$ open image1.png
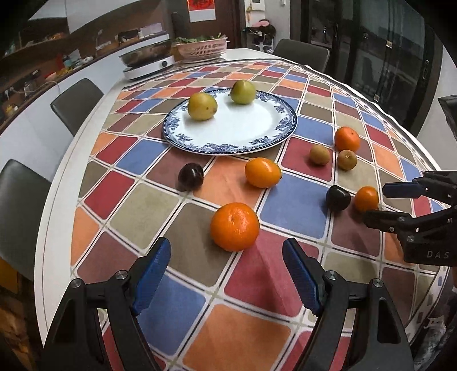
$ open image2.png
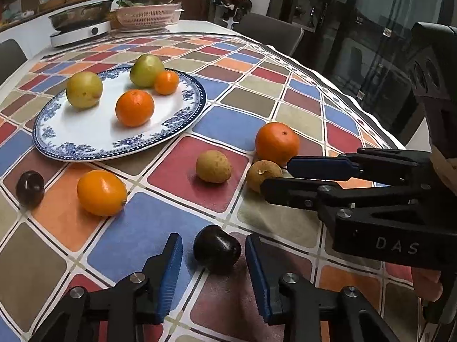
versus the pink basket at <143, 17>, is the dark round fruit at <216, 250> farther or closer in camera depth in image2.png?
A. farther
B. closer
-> B.
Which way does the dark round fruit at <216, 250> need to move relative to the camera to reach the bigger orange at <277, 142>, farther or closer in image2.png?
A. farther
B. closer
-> A.
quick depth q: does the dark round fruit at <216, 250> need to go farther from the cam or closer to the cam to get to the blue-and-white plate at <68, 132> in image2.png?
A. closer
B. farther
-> B.
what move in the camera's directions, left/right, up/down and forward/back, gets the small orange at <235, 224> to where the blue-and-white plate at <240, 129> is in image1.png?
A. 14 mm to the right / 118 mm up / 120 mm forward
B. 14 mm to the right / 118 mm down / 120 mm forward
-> A.
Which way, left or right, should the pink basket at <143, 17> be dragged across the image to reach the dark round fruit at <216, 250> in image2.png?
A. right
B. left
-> A.
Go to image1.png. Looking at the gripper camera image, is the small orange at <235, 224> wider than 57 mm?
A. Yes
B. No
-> B.
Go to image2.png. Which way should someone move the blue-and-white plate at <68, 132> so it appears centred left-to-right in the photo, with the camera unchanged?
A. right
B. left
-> A.
